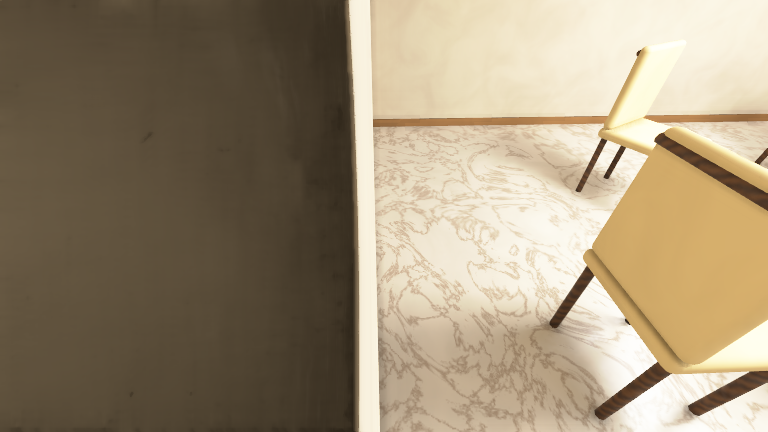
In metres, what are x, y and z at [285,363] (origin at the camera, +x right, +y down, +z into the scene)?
(-0.086, 0.129, 0.258)

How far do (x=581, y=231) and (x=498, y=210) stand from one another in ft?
1.746

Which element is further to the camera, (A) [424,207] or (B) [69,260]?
(A) [424,207]

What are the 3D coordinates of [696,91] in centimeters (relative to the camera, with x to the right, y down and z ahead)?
(333.4, -132.8, 316.1)

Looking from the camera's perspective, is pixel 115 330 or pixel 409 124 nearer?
pixel 115 330

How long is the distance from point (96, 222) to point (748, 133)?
5.059m

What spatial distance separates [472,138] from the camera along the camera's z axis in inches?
119.56

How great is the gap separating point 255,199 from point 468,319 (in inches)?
57.51

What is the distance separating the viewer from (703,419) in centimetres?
114.2

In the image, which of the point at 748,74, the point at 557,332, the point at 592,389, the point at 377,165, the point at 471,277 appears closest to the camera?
the point at 592,389

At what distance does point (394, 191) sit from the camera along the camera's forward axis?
2312mm

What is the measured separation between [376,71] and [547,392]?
283.7 centimetres

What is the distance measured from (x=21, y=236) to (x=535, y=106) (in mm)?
3764

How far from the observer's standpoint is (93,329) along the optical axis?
85 mm

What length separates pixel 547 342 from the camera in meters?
1.378

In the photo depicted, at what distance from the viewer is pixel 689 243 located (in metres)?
0.774

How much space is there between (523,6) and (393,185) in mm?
1997

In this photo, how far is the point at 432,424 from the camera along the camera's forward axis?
1129mm

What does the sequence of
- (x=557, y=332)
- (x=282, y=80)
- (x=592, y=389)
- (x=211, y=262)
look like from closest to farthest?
1. (x=211, y=262)
2. (x=282, y=80)
3. (x=592, y=389)
4. (x=557, y=332)

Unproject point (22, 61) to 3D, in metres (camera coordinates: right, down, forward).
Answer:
(-0.084, -0.036, 0.069)

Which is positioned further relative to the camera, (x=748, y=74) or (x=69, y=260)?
(x=748, y=74)

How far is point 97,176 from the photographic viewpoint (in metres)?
0.087

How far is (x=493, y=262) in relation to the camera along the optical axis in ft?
5.751
